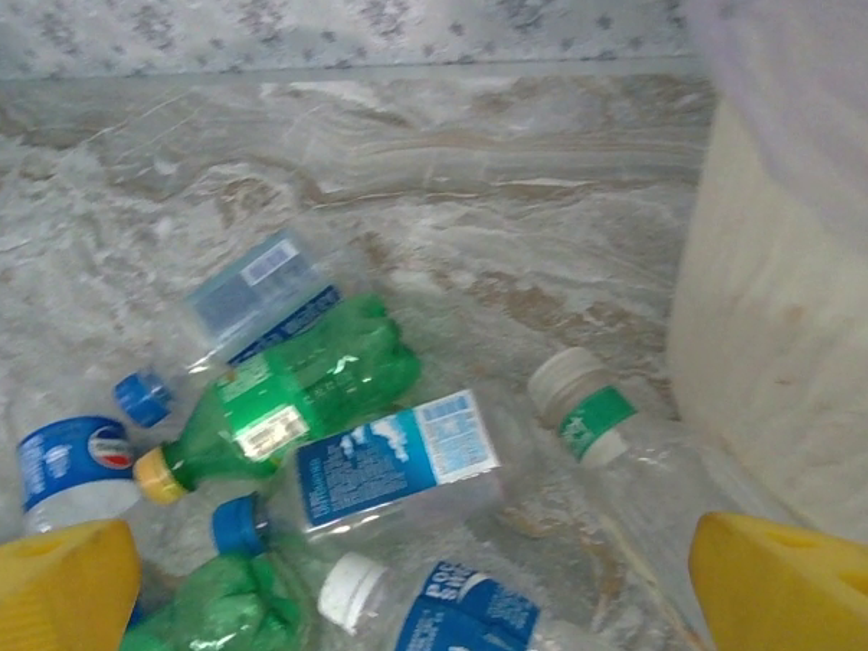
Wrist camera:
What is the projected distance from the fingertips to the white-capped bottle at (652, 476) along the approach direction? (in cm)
The axial distance from the jaws to the white-capped bottle at (652, 476) is 15.3 centimetres.
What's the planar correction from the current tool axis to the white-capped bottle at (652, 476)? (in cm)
Aligning the claw with the white-capped bottle at (652, 476) in gripper coordinates takes 12.1 centimetres right and 11.3 centimetres down.
